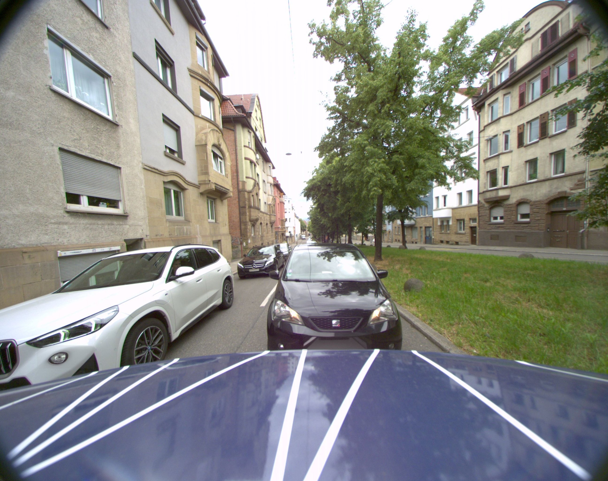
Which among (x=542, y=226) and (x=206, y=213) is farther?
(x=542, y=226)

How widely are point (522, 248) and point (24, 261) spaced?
28.3m

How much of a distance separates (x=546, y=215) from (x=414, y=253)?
11835mm

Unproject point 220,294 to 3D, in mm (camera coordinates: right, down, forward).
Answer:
(-1933, 1169, 4869)

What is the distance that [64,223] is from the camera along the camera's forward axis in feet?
19.0

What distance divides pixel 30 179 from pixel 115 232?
2496 mm

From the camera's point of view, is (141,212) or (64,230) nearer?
(64,230)

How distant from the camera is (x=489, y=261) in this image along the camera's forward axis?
931cm

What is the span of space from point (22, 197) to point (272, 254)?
26.7 ft

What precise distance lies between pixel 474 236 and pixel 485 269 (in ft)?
68.9

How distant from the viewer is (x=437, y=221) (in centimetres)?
3083

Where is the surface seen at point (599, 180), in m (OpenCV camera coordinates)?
(5.92, -1.26, 4.29)

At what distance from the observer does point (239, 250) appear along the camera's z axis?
890 inches

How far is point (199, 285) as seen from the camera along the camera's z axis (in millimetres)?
4025

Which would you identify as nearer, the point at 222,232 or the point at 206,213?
the point at 206,213

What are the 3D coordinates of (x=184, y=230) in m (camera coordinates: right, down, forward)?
(-6.35, -0.66, 11.22)

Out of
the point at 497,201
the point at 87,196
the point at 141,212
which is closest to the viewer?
the point at 87,196

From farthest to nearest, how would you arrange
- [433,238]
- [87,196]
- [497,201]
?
[433,238], [497,201], [87,196]

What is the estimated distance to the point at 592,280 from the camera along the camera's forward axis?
523 cm

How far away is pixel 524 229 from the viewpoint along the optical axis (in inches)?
720

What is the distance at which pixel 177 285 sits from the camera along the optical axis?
3238 millimetres

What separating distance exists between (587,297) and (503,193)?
831 inches

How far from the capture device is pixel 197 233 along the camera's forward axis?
12.6 metres
